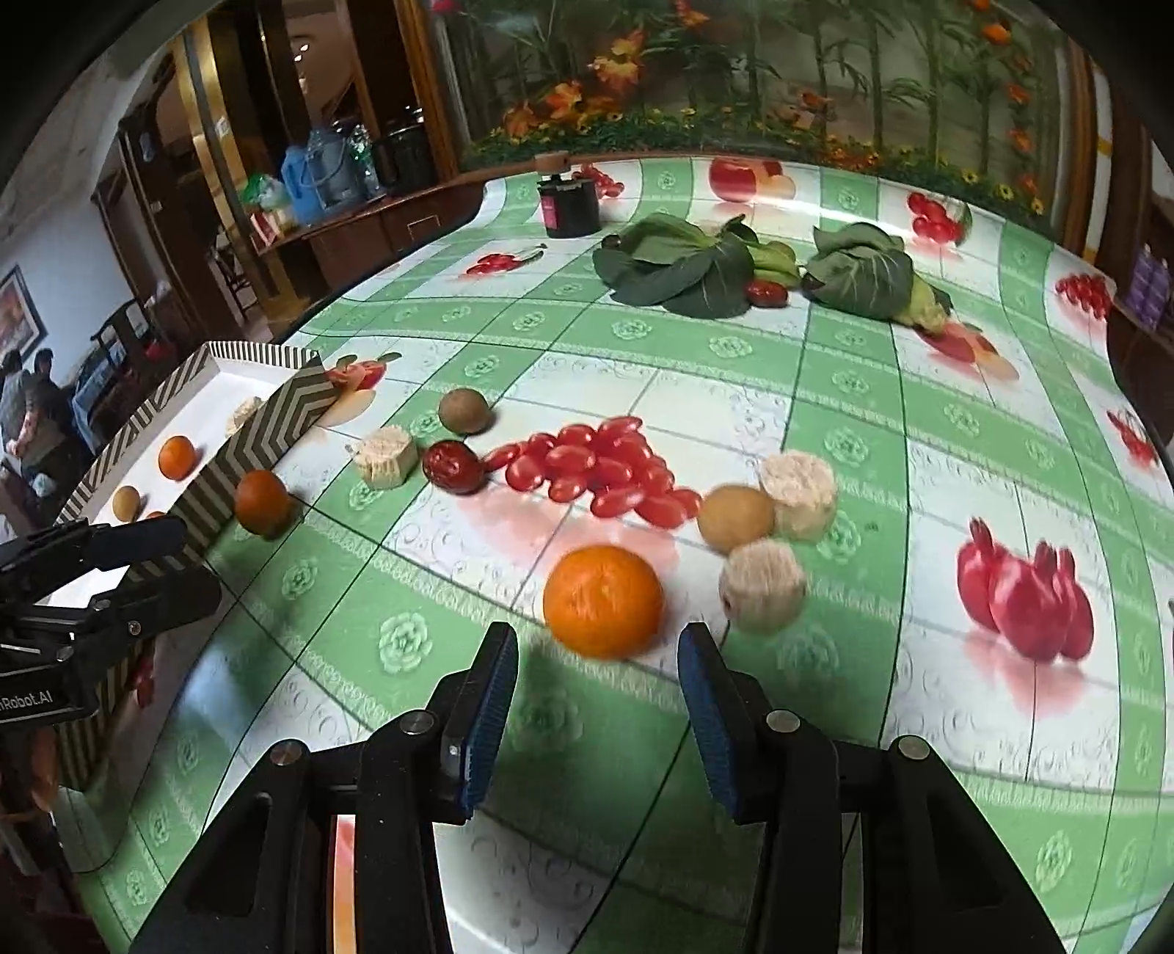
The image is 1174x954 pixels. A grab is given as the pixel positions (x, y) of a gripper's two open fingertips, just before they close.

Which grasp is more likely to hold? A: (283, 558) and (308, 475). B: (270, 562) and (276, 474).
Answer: B

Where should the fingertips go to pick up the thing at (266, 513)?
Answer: [[237, 551], [305, 476]]

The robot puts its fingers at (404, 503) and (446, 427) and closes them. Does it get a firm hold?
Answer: No

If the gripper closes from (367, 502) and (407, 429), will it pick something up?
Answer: Yes

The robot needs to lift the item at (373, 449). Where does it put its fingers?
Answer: [[373, 520], [400, 418]]

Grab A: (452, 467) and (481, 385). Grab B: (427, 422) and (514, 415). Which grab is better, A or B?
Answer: B

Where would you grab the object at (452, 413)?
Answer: [[429, 417], [508, 430]]

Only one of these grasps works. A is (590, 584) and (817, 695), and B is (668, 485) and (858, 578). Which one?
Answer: B

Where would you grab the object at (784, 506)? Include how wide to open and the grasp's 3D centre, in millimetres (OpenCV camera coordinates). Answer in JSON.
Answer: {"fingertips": [[677, 503], [836, 572]], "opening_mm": 61, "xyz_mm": [55, 5, 145]}

